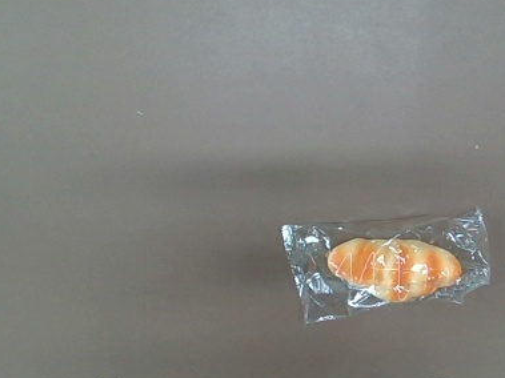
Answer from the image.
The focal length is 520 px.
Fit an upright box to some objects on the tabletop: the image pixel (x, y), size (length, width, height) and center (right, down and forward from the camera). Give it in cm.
- plastic wrapped bread: [340, 269], [20.2, 10.0, 3.9], [13.8, 7.7, 50.6] cm

